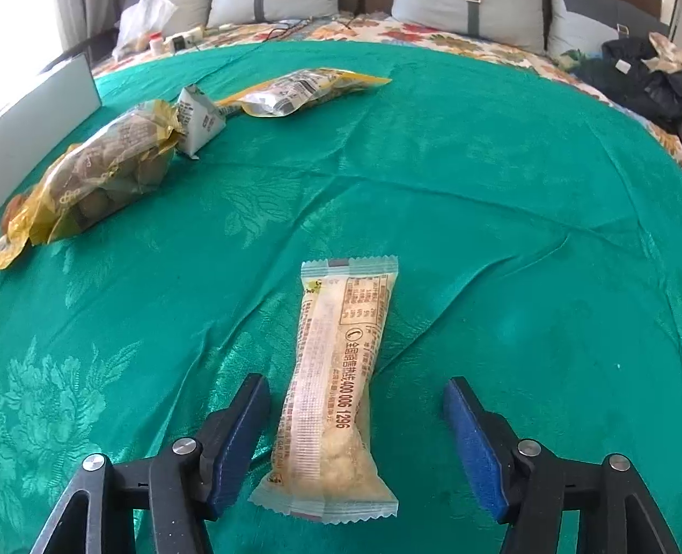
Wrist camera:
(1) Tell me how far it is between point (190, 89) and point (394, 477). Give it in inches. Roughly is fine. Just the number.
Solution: 10
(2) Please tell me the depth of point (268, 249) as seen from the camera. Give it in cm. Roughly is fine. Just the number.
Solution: 16
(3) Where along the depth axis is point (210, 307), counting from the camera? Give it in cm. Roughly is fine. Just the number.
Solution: 14
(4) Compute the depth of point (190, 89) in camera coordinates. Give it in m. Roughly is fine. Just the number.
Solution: 0.20
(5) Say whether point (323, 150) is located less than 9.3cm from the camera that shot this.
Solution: Nope.
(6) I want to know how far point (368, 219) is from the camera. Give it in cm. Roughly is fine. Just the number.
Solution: 17
